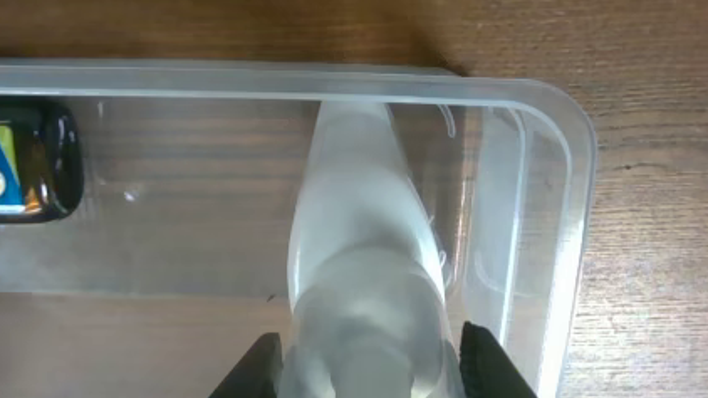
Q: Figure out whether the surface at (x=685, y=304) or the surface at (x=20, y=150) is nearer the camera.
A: The surface at (x=20, y=150).
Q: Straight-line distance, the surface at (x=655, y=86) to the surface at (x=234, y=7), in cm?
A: 18.1 centimetres.
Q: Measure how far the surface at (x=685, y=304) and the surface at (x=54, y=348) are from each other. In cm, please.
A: 31.8 centimetres.
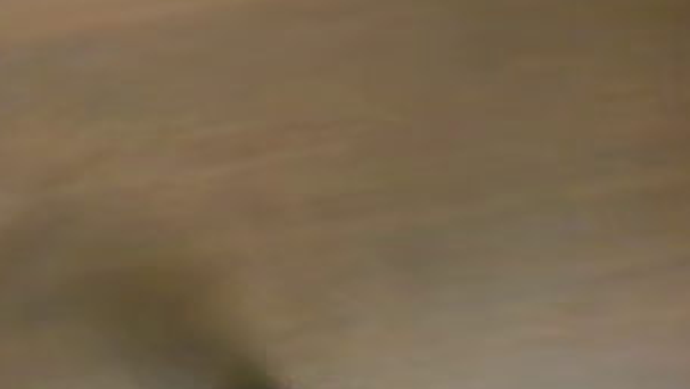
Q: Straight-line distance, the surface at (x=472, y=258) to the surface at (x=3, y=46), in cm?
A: 28.6 centimetres.
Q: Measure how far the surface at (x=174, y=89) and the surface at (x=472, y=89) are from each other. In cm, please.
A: 16.4 centimetres.
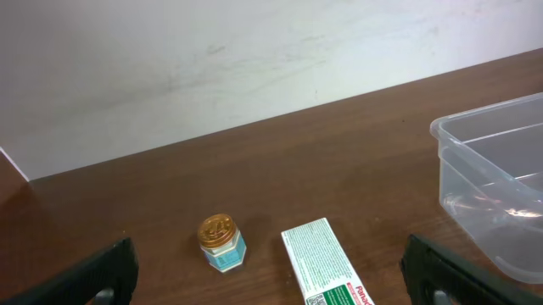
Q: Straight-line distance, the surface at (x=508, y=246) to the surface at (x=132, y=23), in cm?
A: 61.6 centimetres.
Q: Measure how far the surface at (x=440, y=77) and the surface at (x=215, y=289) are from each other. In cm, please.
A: 61.1 centimetres.
